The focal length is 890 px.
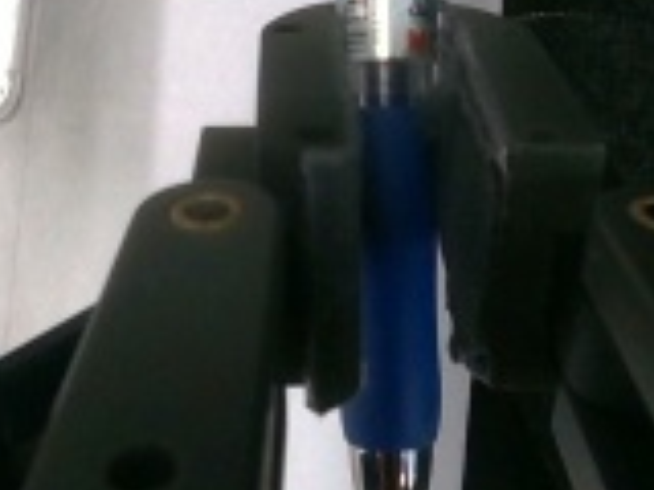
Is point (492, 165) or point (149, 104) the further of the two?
point (149, 104)

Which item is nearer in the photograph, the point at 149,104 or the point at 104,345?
the point at 104,345

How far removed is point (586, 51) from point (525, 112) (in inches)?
6.39

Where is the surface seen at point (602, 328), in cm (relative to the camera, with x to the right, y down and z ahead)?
(2.2, 0.7, 7.1)

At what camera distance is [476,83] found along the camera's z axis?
7.8 centimetres

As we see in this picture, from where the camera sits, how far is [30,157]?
20.1 cm

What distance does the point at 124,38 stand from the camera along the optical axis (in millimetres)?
202

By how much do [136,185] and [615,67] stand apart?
0.403ft

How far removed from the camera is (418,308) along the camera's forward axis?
0.095 m

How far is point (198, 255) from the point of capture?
6.6cm

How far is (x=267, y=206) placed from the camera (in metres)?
0.070

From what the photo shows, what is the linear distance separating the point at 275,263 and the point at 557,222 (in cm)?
2.4

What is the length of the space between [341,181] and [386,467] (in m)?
0.043

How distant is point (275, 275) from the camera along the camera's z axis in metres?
0.064

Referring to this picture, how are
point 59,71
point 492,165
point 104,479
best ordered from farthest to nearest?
point 59,71, point 492,165, point 104,479

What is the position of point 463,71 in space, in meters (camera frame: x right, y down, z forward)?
(0.013, -0.016, 0.081)

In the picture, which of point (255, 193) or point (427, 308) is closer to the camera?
point (255, 193)

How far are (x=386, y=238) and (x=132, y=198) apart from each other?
0.123 metres

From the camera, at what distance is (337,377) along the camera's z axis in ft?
0.259

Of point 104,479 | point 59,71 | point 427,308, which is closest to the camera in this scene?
point 104,479

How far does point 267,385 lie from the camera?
55mm

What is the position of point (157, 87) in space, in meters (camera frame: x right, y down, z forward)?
(-0.039, -0.037, 0.203)
